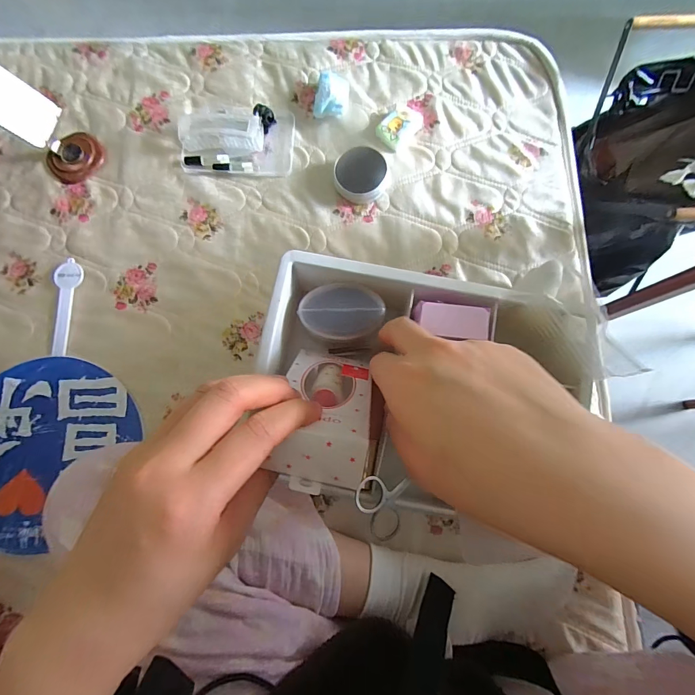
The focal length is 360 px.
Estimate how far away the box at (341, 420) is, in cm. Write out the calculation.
Endpoints: (342, 357), (310, 482)
Real span ≈ 8.6 cm
Apparent span = sqrt((342 - 310)^2 + (482 - 357)^2) = 129 px
Depth = focal length * real span / apparent span = 360 * 8.6 / 129 = 24.0 cm
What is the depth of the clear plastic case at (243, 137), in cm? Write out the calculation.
Endpoints: (178, 138), (294, 143)
Real span ≈ 18.2 cm
Apparent span = sqrt((294 - 178)^2 + (143 - 138)^2) = 116 px
Depth = focal length * real span / apparent span = 360 * 18.2 / 116 = 56.5 cm
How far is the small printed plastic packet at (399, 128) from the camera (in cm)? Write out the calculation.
Endpoints: (413, 109), (384, 144)
Real span ≈ 7.3 cm
Apparent span = sqrt((413 - 384)^2 + (144 - 109)^2) = 45 px
Depth = focal length * real span / apparent span = 360 * 7.3 / 45 = 58.4 cm
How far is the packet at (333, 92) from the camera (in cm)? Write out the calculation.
Endpoints: (330, 70), (330, 117)
Real span ≈ 7.5 cm
Apparent span = 117 - 70 = 47 px
Depth = focal length * real span / apparent span = 360 * 7.5 / 47 = 57.4 cm
